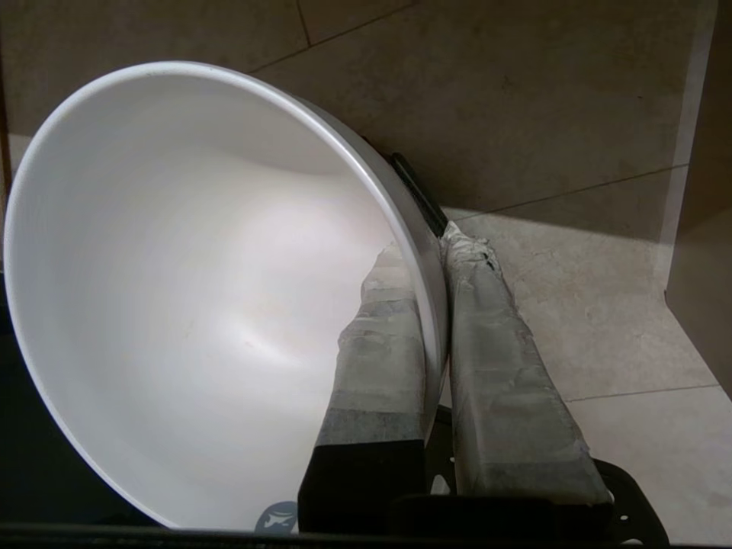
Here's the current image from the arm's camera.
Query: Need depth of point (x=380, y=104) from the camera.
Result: 79 cm
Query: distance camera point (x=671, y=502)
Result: 76 cm
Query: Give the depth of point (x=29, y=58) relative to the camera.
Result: 103 cm
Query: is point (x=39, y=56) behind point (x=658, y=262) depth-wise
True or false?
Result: True
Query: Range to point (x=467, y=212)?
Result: 78 cm
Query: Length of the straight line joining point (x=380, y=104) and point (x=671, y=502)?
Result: 79 cm
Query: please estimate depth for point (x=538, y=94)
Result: 70 cm
